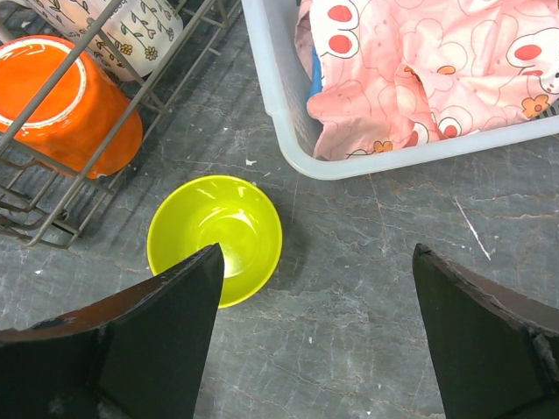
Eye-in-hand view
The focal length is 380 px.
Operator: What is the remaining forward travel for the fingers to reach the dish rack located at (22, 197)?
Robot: 6.2 inches
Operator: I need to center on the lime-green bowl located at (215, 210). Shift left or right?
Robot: left
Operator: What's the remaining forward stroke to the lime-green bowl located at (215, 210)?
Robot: 5.7 inches
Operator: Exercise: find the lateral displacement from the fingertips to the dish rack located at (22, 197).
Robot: 11.4 inches left
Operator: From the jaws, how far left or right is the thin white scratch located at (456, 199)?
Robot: 5.4 inches right
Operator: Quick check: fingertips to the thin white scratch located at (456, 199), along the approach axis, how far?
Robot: 6.5 inches
